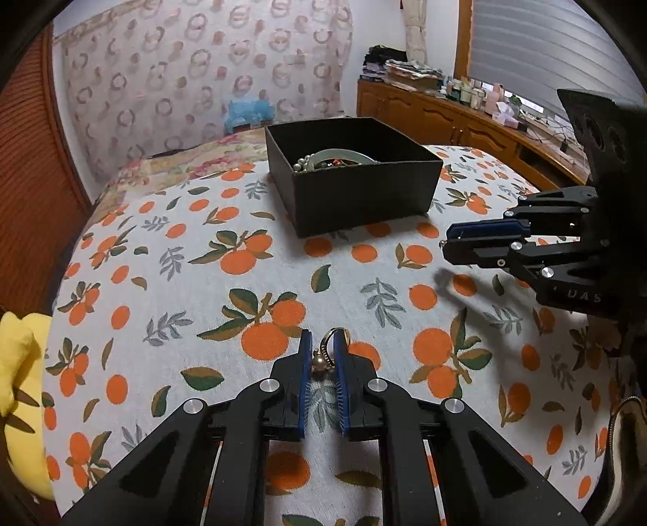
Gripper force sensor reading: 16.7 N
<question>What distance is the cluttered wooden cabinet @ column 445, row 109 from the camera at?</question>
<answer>~1.139 m.</answer>
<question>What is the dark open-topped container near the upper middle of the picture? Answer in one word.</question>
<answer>Box</answer>
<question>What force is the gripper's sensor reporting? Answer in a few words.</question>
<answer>16.7 N</answer>
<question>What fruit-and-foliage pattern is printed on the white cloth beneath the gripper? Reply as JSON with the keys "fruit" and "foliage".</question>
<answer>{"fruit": "oranges", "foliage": "leaves"}</answer>
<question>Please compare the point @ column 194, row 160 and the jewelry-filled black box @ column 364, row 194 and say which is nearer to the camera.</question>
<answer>The jewelry-filled black box.</answer>
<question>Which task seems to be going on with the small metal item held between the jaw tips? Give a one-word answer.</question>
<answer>Grasping</answer>
